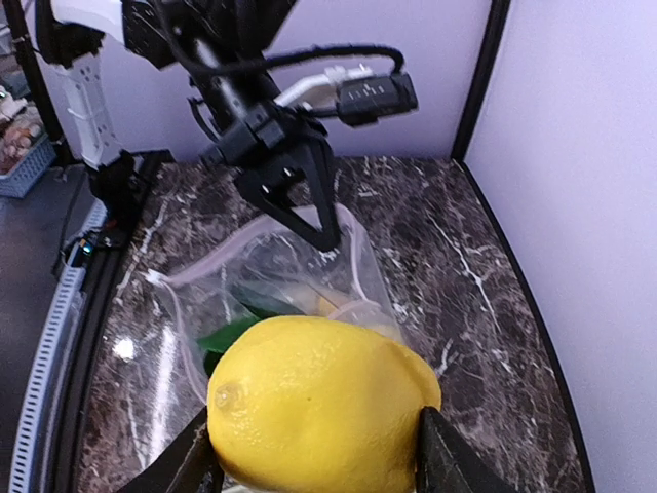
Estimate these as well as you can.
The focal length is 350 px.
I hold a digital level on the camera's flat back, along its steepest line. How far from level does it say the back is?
41°.
